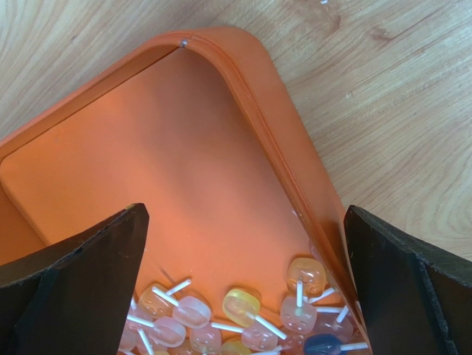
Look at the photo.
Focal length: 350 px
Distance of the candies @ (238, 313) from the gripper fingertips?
approx. 9.4 cm

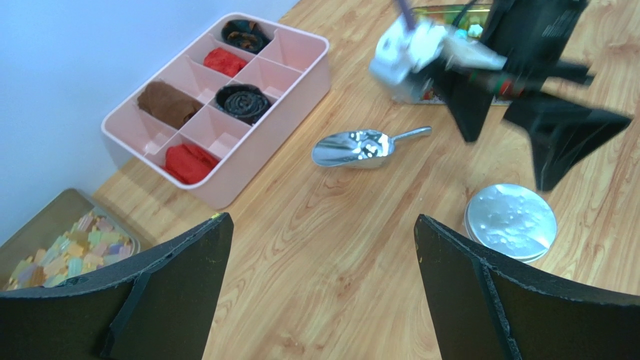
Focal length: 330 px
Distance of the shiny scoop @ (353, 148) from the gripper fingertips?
approx. 27.8 cm

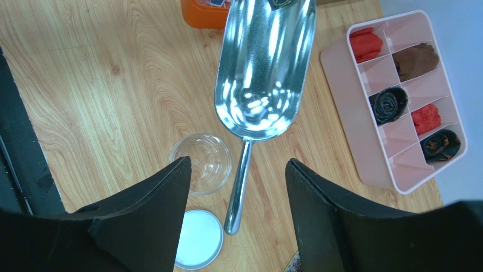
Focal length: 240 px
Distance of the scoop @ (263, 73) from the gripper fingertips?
approx. 5.9 cm

